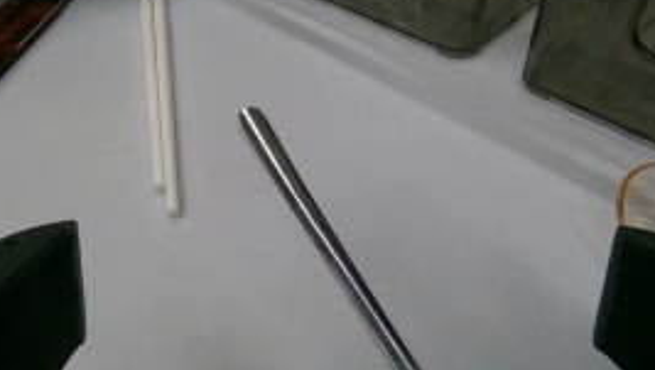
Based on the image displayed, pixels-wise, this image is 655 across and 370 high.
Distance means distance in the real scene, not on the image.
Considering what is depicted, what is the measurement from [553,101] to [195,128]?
13.9cm

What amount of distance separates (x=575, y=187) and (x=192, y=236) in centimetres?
12.7

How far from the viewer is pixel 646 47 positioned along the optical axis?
0.17m

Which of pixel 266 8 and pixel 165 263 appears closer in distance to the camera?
pixel 165 263

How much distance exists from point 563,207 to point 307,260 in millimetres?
82

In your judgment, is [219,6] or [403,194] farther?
[219,6]

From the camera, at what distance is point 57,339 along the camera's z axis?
0.08 m

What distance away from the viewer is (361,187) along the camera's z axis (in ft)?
0.61

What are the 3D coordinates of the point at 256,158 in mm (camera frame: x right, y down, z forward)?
(-27, -10, 200)

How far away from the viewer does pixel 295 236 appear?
17.4cm

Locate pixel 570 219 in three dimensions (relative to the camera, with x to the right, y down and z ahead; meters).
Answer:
(0.075, 0.011, 0.171)

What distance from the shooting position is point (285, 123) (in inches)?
8.33

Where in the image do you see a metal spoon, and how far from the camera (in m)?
[342,253], 0.168 m

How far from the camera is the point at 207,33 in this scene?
0.863 feet

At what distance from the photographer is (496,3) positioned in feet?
0.73

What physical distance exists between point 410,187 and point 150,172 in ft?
0.32

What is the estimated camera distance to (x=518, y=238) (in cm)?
16.8

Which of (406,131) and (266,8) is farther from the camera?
(266,8)
